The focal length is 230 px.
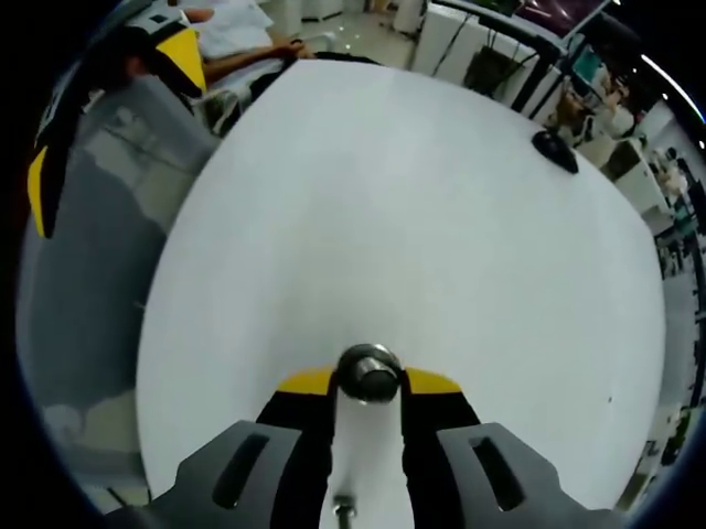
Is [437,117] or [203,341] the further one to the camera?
[437,117]

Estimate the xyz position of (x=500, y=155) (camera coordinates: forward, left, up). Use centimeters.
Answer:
(23.5, -17.7, 14.4)

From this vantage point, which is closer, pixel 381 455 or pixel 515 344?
pixel 381 455

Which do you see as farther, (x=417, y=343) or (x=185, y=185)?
(x=185, y=185)

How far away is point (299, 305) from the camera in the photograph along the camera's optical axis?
6.47 inches

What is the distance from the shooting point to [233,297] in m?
0.162

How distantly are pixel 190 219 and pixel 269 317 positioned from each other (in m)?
0.131

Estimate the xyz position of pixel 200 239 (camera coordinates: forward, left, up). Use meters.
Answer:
(0.174, 0.145, 0.026)

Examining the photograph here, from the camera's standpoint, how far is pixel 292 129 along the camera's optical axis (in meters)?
0.220

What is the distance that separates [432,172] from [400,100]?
13.5 cm

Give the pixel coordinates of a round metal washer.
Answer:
(368, 370)

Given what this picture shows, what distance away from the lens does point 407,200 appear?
0.198 meters

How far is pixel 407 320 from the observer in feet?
0.547

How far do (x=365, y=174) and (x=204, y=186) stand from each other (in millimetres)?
166

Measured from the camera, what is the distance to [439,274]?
0.179 m

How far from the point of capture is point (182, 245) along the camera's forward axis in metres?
0.171

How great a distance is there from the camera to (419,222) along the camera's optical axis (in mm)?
192

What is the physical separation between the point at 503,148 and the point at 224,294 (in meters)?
0.360
